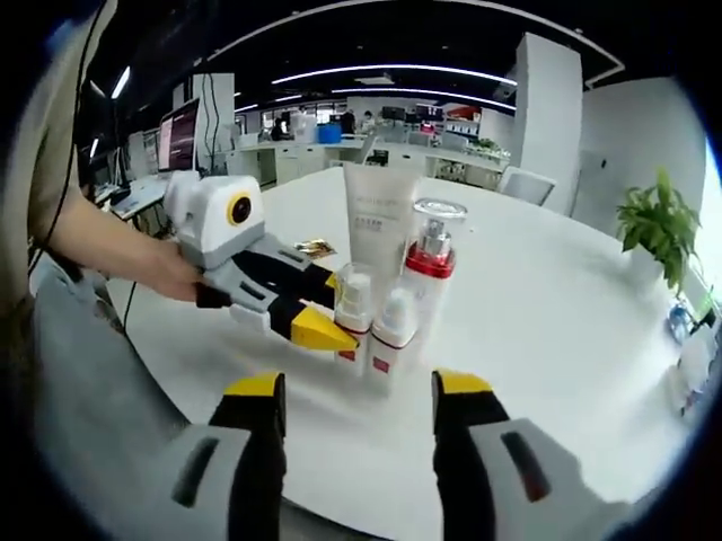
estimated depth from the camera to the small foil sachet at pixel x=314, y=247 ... 44.3 centimetres
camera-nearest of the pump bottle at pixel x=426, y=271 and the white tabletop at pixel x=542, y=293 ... the pump bottle
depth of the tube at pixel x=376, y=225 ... 18.7 centimetres
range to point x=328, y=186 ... 83.7 centimetres
